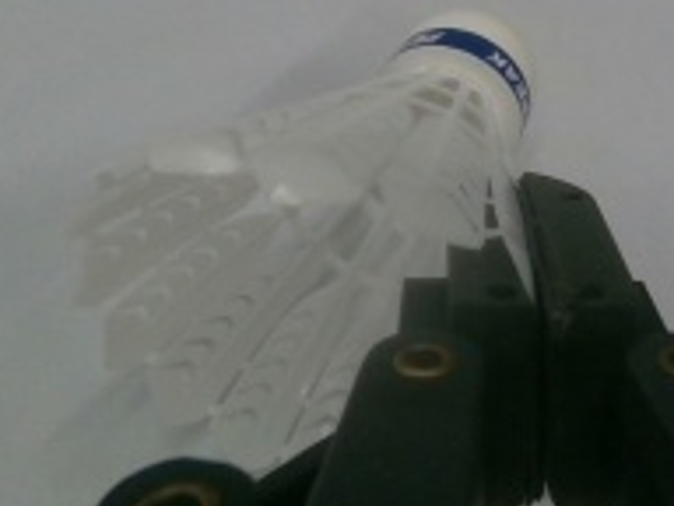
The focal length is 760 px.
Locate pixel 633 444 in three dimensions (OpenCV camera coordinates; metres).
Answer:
(0.027, 0.018, 0.068)

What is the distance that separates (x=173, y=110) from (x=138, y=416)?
2.45 inches

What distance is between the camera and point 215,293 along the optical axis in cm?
10.4

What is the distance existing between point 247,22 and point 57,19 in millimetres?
35

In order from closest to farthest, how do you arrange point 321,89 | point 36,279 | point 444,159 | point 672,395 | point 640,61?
point 672,395 < point 444,159 < point 36,279 < point 321,89 < point 640,61

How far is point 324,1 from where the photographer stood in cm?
16.3

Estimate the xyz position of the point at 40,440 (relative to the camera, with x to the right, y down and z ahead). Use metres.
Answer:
(-0.042, 0.027, 0.118)

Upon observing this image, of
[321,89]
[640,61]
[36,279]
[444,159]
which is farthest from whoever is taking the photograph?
[640,61]

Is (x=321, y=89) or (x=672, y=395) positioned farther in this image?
(x=321, y=89)

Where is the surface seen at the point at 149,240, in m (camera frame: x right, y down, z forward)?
(-0.025, -0.002, 0.109)

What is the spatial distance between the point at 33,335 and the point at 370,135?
0.198 ft

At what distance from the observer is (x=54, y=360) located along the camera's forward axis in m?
0.12

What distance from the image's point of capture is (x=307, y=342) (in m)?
0.10

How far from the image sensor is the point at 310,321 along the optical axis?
10.2 centimetres

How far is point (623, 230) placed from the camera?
0.513 ft

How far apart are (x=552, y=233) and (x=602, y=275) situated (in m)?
0.01

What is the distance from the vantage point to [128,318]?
0.342 feet

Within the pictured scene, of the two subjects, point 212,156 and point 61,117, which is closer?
point 212,156

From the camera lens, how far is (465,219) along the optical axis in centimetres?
9.6

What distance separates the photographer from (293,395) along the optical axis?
10.1cm

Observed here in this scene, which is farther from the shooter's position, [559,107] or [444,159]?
[559,107]

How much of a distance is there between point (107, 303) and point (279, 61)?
6.8 cm
